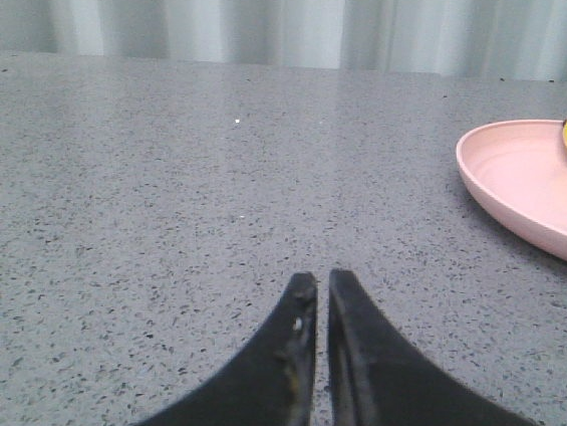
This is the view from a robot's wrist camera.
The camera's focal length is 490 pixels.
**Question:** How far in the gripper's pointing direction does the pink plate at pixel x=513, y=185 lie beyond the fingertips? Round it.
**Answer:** 22 centimetres

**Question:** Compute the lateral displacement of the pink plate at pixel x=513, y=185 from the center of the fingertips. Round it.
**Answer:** 13 centimetres to the right

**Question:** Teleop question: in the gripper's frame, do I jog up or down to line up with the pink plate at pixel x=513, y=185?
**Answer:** down

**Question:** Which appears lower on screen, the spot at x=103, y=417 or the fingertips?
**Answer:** the spot at x=103, y=417

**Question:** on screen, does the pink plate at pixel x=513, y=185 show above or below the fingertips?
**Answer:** above

